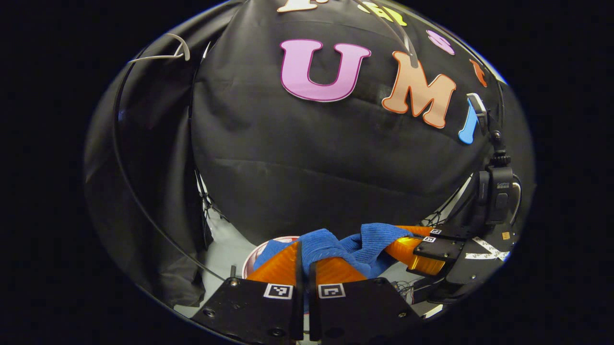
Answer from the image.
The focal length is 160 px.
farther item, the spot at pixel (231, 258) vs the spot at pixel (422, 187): the spot at pixel (231, 258)
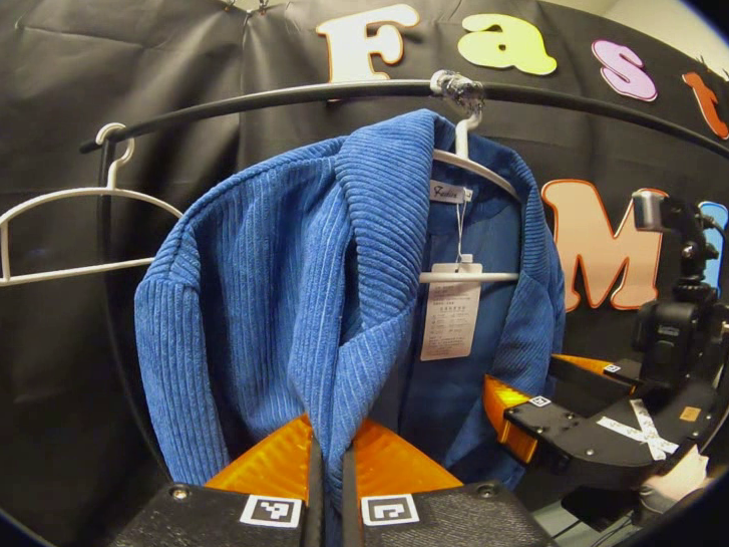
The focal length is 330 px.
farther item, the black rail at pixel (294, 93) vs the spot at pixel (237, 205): the black rail at pixel (294, 93)
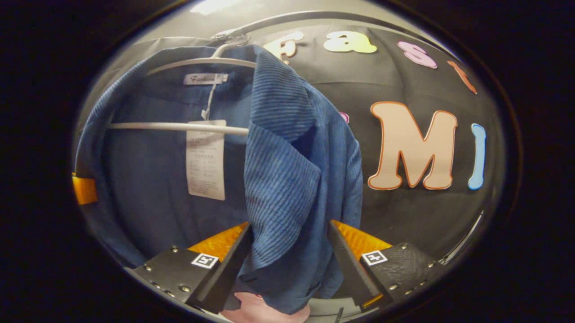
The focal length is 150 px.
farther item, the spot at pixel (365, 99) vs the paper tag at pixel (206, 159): the spot at pixel (365, 99)
